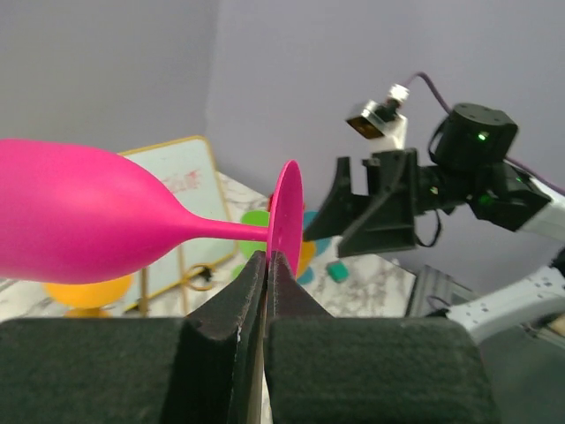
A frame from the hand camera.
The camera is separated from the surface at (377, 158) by 40 centimeters.
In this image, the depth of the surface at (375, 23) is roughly 72 centimeters.
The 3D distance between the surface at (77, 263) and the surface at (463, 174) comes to 40 centimeters.
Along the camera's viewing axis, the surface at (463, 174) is 41 centimeters out.
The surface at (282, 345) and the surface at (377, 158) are 39 centimeters apart.
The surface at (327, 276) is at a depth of 86 centimeters.
